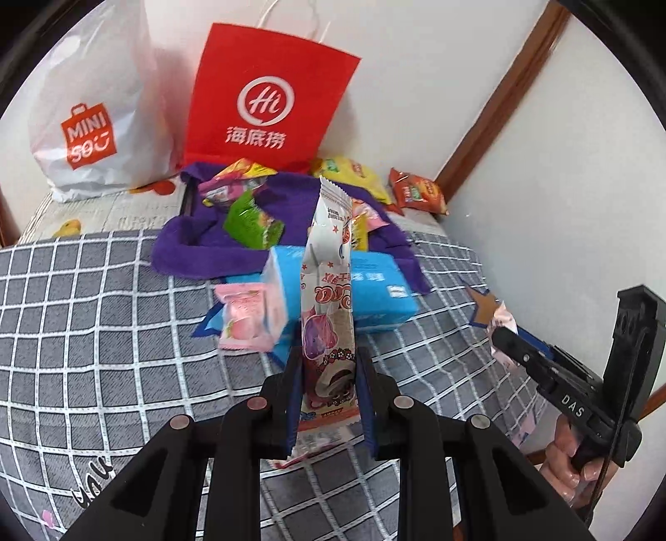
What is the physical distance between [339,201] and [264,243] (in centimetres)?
20.6

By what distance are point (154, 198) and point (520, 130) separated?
0.850 meters

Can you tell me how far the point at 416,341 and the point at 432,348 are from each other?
29 mm

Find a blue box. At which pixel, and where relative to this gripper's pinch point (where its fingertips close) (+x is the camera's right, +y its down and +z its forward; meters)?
[375,291], offset (0.049, -0.032, 0.132)

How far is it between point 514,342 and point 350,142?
1.746ft

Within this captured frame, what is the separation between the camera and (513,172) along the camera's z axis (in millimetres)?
503

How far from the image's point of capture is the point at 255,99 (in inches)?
11.51

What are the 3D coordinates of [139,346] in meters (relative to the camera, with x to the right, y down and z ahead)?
(-0.175, 0.053, 0.186)

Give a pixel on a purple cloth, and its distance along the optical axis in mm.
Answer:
(200,250), 237 mm

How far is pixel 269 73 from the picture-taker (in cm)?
26.1

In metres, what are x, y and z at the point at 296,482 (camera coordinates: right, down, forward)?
(-0.026, 0.159, 0.166)

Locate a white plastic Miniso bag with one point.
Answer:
(92, 121)

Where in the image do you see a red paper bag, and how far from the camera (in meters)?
(267, 96), 0.293 meters

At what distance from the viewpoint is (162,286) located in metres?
0.232

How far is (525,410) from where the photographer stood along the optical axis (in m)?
0.311

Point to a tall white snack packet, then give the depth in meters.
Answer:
(329, 291), 0.103 meters

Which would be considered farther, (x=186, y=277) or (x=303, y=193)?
(x=303, y=193)

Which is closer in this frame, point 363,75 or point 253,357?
point 253,357

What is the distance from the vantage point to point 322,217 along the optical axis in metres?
0.098

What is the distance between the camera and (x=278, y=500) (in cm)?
15.2

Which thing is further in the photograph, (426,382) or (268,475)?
(426,382)

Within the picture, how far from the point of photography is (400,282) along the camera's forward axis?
291 millimetres

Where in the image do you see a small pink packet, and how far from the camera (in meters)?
[246,316], 0.235 meters
